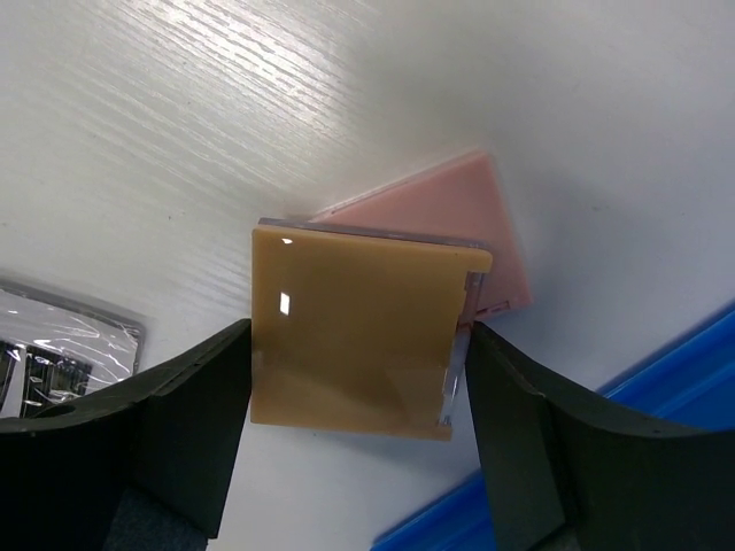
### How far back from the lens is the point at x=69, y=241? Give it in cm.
14.7cm

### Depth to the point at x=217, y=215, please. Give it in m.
0.144m

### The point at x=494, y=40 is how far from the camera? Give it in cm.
12.6cm

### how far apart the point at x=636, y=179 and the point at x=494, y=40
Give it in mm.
62mm

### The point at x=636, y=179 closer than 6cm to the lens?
No

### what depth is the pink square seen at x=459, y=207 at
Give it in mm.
142mm

